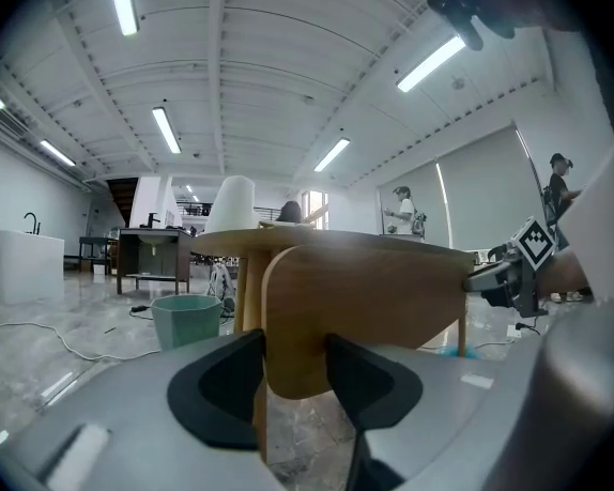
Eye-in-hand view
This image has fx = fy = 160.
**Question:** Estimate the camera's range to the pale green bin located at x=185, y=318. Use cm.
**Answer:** Roughly 33.7 centimeters from the viewpoint.

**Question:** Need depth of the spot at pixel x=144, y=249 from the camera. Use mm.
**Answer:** Estimated at 1423 millimeters.

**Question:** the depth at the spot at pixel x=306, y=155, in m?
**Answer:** I'd estimate 3.521 meters.

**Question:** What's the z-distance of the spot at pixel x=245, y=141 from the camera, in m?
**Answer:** It's roughly 2.957 meters from the lens.

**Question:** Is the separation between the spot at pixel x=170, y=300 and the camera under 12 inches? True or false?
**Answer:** false

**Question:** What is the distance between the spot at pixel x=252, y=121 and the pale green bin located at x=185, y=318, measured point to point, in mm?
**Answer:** I get 3299 millimeters.

